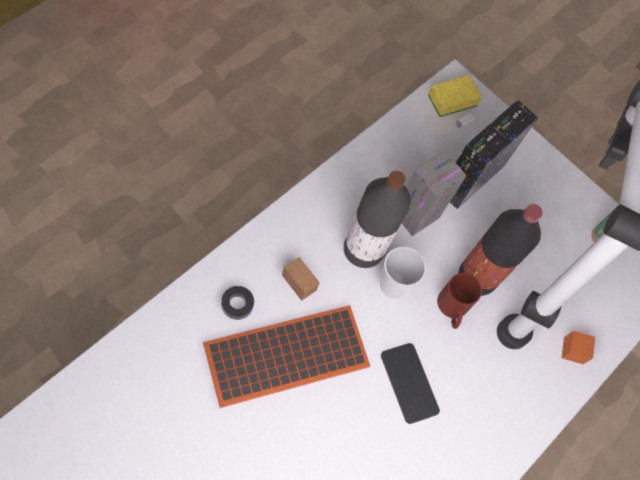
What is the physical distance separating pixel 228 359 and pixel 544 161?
2.804 ft

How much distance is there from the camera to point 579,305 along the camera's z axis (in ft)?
5.469

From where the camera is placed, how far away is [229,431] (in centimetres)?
146.2

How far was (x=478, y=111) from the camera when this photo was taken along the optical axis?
1.837 meters

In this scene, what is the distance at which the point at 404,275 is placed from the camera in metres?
1.626

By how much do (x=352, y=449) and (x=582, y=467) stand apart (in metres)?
0.983

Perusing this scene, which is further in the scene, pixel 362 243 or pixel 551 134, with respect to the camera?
pixel 551 134

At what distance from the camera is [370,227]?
1.469m

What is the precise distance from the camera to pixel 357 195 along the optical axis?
1.702m

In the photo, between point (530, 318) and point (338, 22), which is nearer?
point (530, 318)

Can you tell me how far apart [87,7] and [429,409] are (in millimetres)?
1792

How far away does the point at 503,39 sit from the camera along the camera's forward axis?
108.38 inches

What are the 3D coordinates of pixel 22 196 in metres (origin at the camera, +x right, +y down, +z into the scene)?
(-0.856, -0.125, 2.270)

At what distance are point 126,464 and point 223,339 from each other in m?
0.285

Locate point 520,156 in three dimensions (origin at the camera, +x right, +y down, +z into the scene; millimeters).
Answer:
(458, -191, 1802)

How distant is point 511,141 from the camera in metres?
1.566
